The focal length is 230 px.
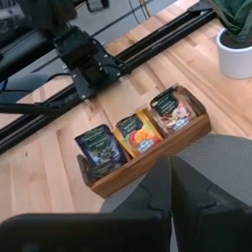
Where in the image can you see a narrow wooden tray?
[159,153]

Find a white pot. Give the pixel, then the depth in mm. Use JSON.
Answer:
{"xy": [242, 51], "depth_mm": 402}

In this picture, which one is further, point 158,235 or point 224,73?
point 224,73

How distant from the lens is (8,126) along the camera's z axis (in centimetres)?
67.3

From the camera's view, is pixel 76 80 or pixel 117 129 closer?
pixel 117 129

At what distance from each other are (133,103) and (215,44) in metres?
0.253

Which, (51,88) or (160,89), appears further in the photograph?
(51,88)

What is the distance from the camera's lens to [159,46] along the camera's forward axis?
1.985ft

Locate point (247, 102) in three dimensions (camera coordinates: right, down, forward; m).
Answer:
(0.237, -0.046, 0.420)

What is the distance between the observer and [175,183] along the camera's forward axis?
81 millimetres

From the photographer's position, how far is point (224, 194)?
6.5 cm

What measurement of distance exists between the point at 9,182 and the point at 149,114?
1.269ft

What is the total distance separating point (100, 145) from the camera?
412 mm

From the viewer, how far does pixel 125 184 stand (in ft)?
1.394

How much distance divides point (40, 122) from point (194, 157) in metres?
0.423

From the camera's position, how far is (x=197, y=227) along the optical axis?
6.1 cm

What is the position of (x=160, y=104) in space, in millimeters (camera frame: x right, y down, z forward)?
(63, -38, 401)

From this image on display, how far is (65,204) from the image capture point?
0.463m

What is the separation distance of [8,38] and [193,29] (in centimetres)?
67.6
